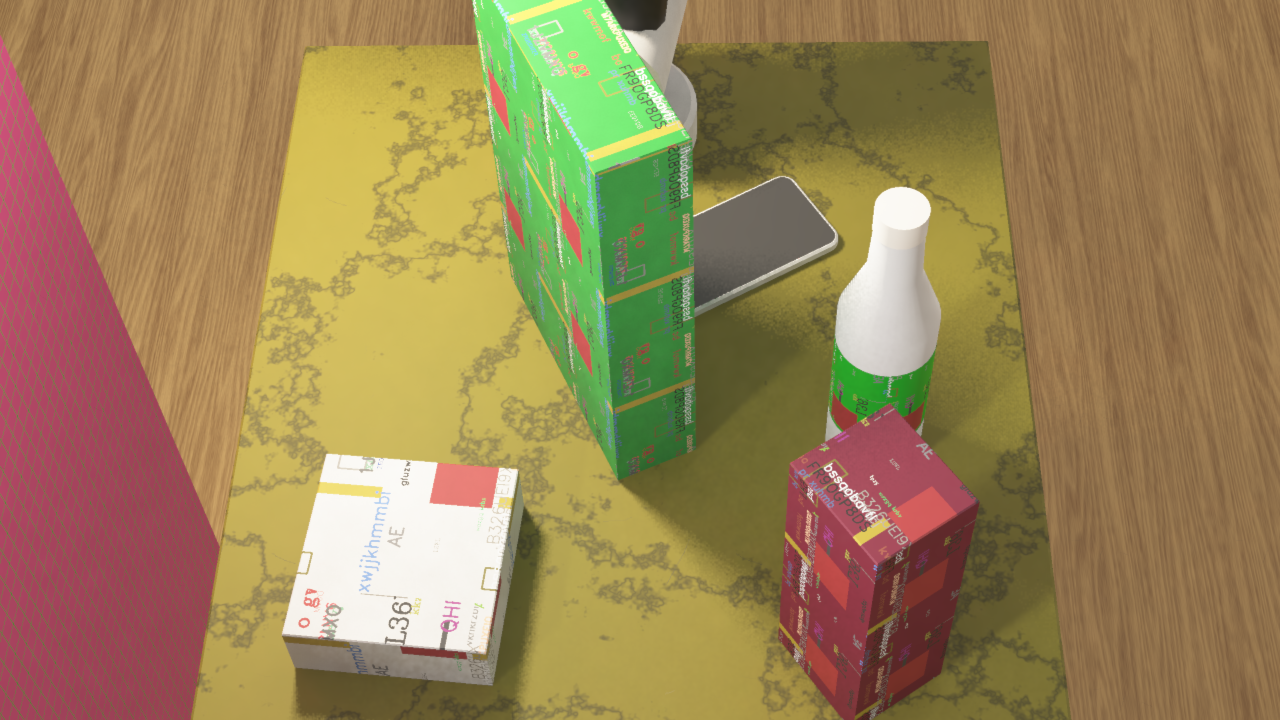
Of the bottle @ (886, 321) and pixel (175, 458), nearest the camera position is the bottle @ (886, 321).
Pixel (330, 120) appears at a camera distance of one hundred thirty-eight centimetres.
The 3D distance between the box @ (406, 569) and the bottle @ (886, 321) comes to thirty-two centimetres.
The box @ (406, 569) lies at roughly one hundred eleven centimetres from the camera.
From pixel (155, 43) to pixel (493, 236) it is one hundred sixty centimetres.
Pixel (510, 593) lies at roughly one hundred fifteen centimetres from the camera.
